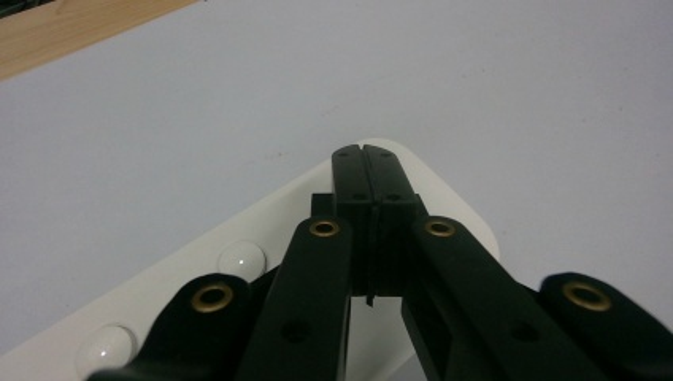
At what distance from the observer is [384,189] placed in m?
0.086

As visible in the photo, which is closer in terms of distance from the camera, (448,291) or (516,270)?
(448,291)

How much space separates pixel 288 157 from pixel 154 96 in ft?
0.283

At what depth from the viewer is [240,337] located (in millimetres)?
55

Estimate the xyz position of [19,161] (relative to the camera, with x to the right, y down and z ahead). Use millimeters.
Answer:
(-151, -14, 163)

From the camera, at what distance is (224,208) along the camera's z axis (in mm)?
152

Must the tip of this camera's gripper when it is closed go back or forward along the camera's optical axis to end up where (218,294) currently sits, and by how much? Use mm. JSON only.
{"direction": "back", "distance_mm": 45}

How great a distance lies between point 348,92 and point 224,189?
0.087 m

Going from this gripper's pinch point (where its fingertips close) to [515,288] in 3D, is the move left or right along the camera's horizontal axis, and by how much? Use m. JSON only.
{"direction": "right", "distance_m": 0.026}

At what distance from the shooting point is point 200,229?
14.6 centimetres

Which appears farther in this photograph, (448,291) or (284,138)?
(284,138)

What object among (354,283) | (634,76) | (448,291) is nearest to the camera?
(448,291)

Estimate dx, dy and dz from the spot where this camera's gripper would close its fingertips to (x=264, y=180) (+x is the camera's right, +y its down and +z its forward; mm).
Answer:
(-38, 0, 53)

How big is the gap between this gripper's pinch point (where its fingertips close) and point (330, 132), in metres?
0.075

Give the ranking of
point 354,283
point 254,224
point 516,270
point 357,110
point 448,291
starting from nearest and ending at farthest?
point 448,291
point 354,283
point 254,224
point 516,270
point 357,110

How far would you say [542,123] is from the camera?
0.188 m

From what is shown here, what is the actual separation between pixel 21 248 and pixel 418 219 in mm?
161

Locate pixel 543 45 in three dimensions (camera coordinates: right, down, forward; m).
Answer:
(0.135, -0.095, 0.224)

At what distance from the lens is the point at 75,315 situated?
0.323ft

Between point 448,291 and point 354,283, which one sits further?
point 354,283

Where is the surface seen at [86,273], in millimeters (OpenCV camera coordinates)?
(-99, 33, 135)

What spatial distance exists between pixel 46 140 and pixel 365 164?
16.9cm

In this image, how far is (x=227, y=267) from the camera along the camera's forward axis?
0.354 feet

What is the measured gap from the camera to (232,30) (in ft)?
0.726

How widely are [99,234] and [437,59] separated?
202 millimetres

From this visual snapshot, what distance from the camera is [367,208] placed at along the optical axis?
0.082 meters

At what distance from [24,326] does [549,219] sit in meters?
0.217
